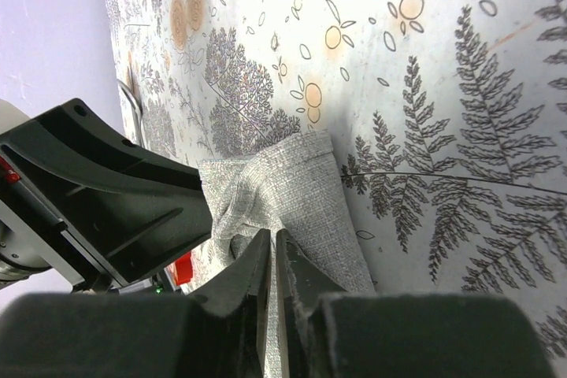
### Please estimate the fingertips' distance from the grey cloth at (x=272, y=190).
2.4 cm.

